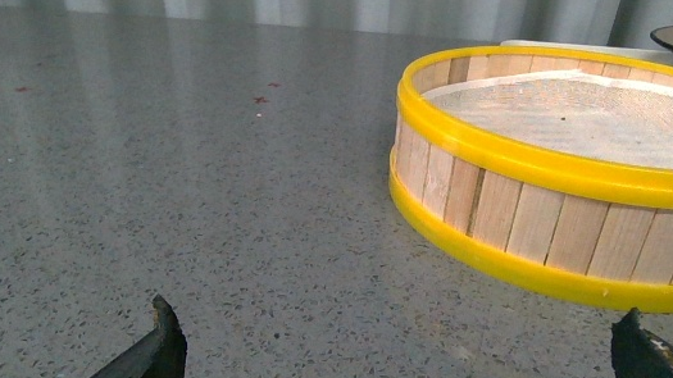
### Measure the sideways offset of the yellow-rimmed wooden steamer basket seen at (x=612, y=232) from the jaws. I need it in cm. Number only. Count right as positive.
+10.1

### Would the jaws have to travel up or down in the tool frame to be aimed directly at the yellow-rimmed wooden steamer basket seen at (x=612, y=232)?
down

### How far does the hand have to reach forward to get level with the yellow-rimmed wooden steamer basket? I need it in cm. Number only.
10.4

